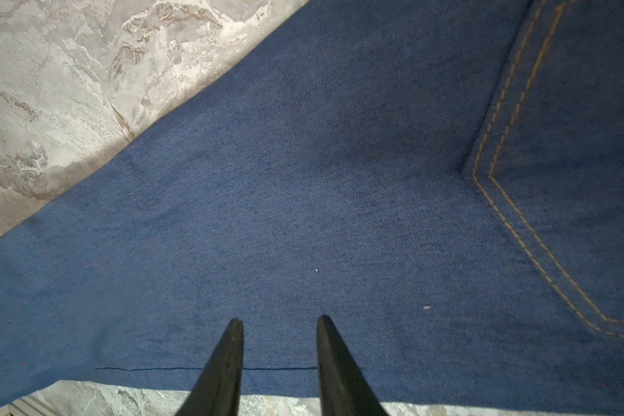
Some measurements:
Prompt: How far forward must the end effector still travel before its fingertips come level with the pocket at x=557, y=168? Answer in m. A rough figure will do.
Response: roughly 0.04 metres

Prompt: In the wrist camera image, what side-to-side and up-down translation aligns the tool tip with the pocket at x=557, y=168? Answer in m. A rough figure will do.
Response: 0.12 metres to the right; 0.05 metres up

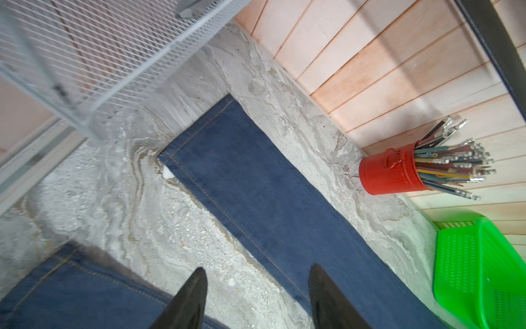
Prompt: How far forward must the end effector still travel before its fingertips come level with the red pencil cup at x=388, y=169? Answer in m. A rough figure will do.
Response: roughly 0.28 metres

